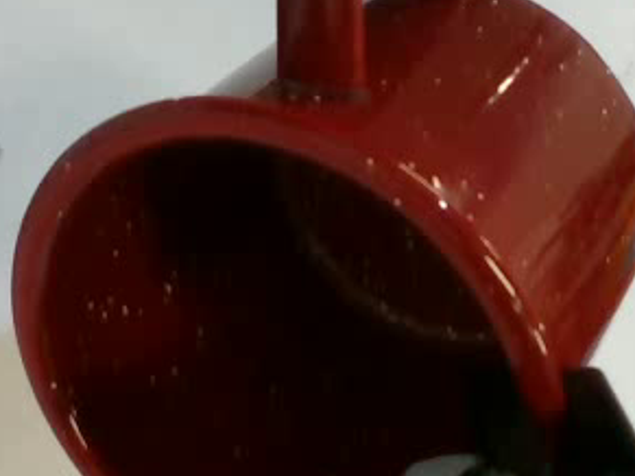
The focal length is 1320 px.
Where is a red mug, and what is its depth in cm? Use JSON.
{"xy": [280, 271], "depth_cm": 25.4}
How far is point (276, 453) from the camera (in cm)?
23.3
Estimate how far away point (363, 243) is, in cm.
25.7
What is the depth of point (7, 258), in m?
0.353
